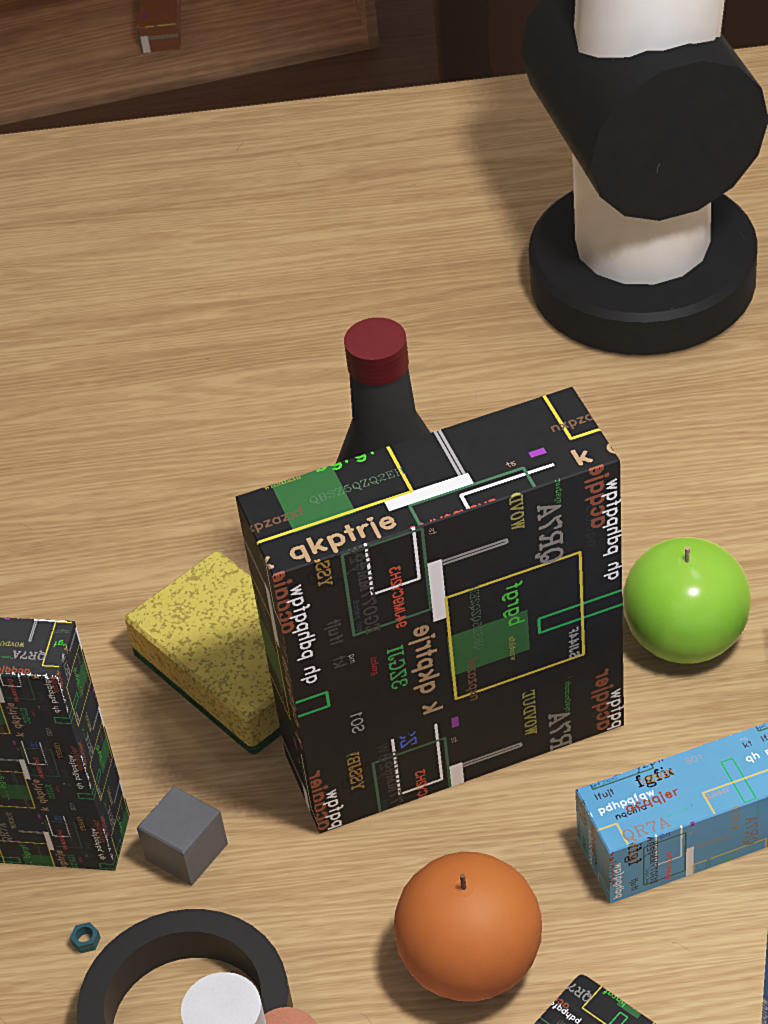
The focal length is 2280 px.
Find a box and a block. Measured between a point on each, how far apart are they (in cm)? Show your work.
Box: at (441, 605), depth ≈ 108.7 cm
Block: at (182, 835), depth ≈ 114.8 cm
Offset across the image ≈ 17.5 cm
Depth offset = 114.8 - 108.7 = 6.1 cm
Distance = √(offset across the image² + depth offset²) = √(17.5² + 6.1²) = 18.5 cm
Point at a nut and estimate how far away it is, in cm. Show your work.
Pixel: (81, 932)
Edge pixels: (71, 941), (99, 934)
Apparent size = √((99 - 71)² + (941 - 934)²) = 29 px
Physical size ≈ 1.4 cm
Distance from the camera = focal length · physical size / apparent size = 2280 · 1.4 / 29 = 110.1 cm
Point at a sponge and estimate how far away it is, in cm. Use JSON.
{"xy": [211, 648], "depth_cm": 122.7}
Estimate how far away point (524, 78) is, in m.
1.61
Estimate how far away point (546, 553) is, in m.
1.09
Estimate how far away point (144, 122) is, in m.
1.61
